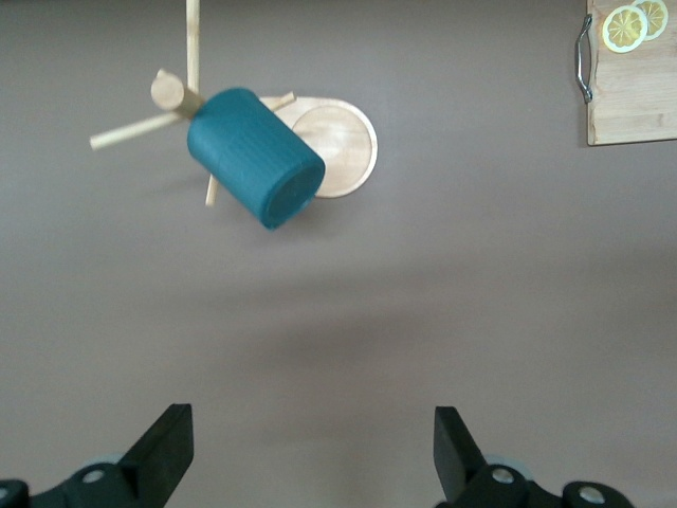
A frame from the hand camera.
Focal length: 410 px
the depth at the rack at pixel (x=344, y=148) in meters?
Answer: approximately 0.583 m
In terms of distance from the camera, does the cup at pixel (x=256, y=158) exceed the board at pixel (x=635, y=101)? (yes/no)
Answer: no
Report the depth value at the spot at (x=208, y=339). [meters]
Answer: approximately 0.619 m
